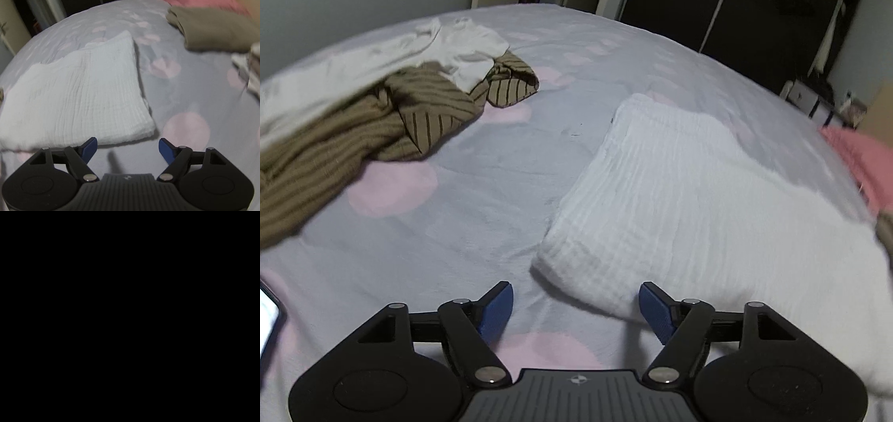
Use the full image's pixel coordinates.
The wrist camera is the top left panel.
**Which has the larger depth value, the surface at (179, 65) or the surface at (67, 25)?**
the surface at (67, 25)

**Measure the folded olive-brown blanket at pixel (215, 31) to the surface at (67, 25), straight line.**
950 millimetres

**From the camera, how far is the folded olive-brown blanket at pixel (215, 31)?**
237 millimetres

**Can you estimate how far the surface at (179, 65) is from the surface at (214, 103)?**
114 millimetres

**What's the distance from my viewpoint to the surface at (197, 128)?**
171 millimetres

**Which is closest to the camera between the surface at (38, 29) and the surface at (113, 117)?**
the surface at (113, 117)

**Is the separation between the surface at (159, 63) and the camera under 470 millimetres?**
yes

**What is the distance between the camera and the surface at (214, 103)?**
186 millimetres

